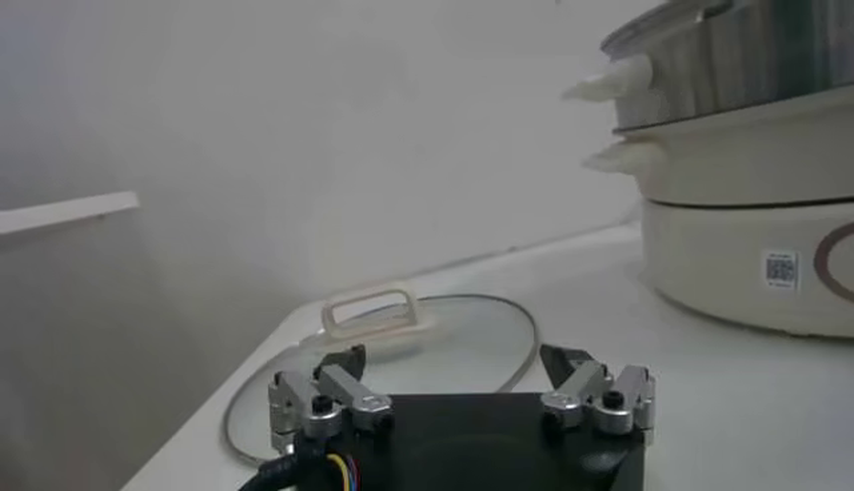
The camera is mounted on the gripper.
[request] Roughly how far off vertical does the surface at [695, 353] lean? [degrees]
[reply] about 90°
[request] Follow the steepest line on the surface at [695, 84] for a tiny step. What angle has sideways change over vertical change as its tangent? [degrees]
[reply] about 4°
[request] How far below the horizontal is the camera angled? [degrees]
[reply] about 11°
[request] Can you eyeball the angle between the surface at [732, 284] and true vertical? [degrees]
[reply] about 0°
